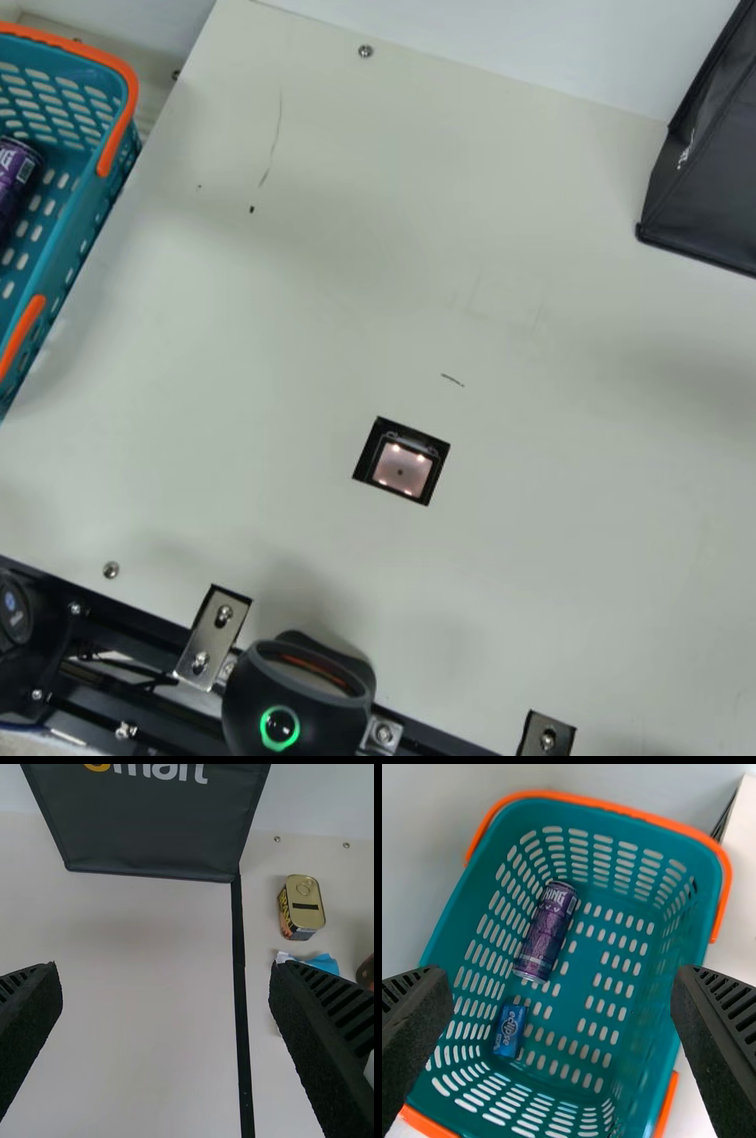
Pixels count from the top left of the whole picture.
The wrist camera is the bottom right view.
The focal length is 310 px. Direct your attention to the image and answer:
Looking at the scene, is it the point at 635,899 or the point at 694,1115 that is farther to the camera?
the point at 635,899

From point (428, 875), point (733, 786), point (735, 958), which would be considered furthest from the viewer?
point (733, 786)

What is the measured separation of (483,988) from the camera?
0.416 metres

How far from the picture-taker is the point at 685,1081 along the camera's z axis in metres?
0.312

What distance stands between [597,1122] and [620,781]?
1.619 ft

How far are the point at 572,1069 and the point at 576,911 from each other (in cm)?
24.9

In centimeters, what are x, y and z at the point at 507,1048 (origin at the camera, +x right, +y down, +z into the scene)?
(-9.0, 14.3, 44.9)

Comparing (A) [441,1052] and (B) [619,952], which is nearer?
(A) [441,1052]

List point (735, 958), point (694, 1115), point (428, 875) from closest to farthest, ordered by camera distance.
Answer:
point (694, 1115)
point (735, 958)
point (428, 875)

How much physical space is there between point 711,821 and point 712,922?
0.278m

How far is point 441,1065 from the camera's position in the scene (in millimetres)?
357

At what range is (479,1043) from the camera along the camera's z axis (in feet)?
1.462

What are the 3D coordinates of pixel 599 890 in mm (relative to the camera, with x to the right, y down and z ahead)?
(52, -101, 506)

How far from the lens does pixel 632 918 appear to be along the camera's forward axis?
1.650ft

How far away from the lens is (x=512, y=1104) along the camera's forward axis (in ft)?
1.214

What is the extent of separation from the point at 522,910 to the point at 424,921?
131 millimetres

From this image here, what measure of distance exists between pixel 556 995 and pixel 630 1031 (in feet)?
0.426

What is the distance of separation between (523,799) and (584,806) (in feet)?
0.230

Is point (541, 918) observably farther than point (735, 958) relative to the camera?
Yes

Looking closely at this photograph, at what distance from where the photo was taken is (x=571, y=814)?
1.188 feet

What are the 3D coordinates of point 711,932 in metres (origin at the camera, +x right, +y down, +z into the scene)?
(0.135, -0.018, 0.282)

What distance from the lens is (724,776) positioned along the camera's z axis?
397mm

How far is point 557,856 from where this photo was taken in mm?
449
